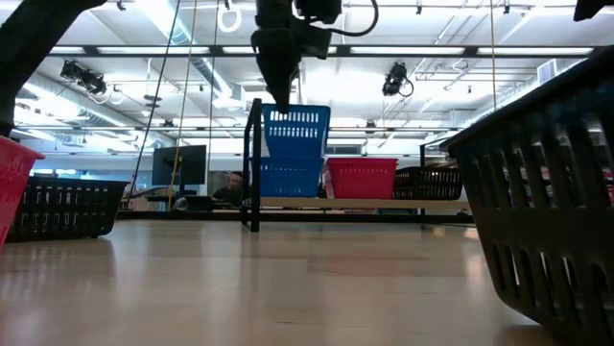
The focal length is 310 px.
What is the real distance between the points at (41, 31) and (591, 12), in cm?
60.7
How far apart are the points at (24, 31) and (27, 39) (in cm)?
1.2
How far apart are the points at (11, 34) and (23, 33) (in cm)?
1.3
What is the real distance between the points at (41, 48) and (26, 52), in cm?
2.2
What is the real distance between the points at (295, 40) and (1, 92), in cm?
37.4
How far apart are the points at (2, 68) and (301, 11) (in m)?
0.410
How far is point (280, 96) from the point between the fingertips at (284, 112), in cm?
2.7
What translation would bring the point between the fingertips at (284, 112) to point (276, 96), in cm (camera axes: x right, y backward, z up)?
-1.1, 1.3, 2.3
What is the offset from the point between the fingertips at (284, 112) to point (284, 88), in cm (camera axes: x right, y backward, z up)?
0.1, 1.6, 3.4
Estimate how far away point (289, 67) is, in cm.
47.0
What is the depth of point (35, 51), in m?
0.406
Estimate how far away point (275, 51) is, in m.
0.440
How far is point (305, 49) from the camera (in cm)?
49.5
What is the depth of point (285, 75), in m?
0.477
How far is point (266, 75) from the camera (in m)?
0.472
